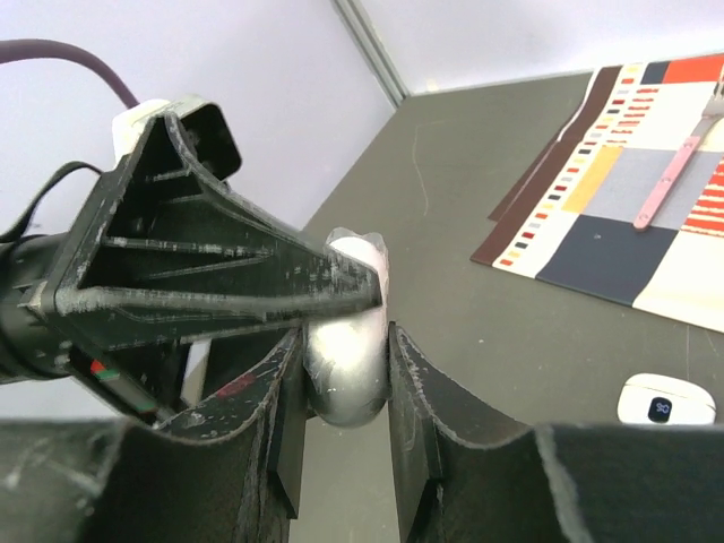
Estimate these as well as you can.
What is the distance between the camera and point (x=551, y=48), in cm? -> ~62.6 centimeters
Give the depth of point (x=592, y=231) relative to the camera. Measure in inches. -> ~17.1 inches
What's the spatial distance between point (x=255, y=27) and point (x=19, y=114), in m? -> ~0.350 meters
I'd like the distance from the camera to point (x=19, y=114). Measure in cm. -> ~52.9 centimeters
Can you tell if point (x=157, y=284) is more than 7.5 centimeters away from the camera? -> yes
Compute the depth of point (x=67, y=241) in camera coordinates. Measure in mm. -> ~127 millimeters
